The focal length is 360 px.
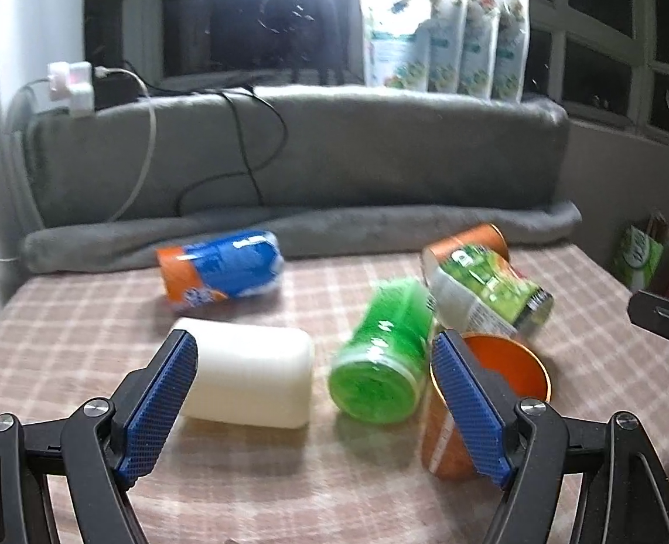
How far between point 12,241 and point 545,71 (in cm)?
181.5

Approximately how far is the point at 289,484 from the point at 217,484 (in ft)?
0.158

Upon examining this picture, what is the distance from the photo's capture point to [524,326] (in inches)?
10.03

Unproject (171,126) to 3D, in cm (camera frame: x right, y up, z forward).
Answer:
(-19.9, 17.5, 38.3)

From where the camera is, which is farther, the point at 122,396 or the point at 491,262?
the point at 491,262

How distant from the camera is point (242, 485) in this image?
0.204m

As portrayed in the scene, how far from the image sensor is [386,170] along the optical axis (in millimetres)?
465

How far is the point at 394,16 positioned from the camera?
466mm

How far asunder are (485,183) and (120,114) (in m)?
0.522

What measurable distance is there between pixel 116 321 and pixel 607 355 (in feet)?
1.701

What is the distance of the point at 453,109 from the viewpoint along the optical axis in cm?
43.6

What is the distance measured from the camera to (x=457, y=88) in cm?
54.3

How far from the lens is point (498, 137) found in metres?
0.466

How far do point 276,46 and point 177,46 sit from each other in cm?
34.2

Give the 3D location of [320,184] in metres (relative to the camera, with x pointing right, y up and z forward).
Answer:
(-0.018, 0.113, 0.459)

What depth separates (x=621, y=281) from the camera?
25.23 inches

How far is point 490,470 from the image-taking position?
0.228 ft

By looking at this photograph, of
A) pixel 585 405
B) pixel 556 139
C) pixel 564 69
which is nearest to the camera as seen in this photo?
pixel 585 405

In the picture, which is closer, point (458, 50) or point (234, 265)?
point (234, 265)

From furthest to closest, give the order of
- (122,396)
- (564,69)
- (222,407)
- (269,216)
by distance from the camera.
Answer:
(564,69), (269,216), (222,407), (122,396)

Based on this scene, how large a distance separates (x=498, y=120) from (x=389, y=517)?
49.9 centimetres

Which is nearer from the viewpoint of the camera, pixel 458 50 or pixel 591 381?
pixel 591 381

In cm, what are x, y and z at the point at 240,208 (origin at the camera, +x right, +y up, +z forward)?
(-12.2, 8.2, 45.2)
